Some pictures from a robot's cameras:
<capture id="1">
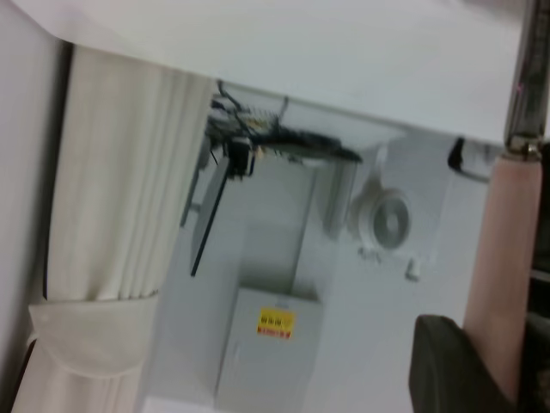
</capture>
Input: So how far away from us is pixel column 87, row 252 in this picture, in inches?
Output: 28.2 in
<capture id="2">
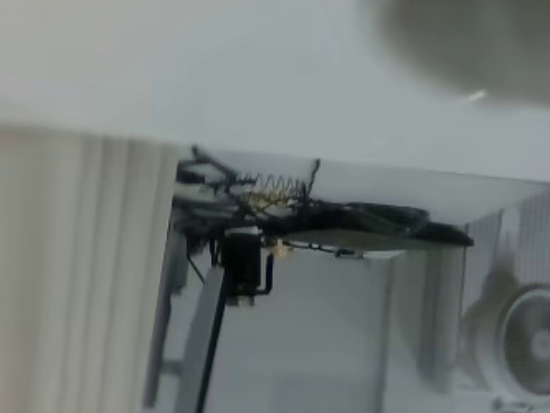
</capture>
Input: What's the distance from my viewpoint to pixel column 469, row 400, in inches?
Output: 119.2 in
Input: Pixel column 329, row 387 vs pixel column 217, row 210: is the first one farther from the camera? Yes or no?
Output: yes
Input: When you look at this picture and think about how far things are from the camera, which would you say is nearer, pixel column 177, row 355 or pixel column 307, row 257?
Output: pixel column 177, row 355
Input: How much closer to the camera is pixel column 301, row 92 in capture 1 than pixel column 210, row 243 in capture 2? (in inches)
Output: 56.9 in
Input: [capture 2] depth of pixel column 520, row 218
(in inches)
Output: 107.4 in
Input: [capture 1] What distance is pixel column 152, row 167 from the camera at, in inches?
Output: 28.9 in
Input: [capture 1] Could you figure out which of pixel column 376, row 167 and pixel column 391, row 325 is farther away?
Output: pixel column 391, row 325
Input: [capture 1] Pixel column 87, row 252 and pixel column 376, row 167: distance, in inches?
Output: 75.6 in
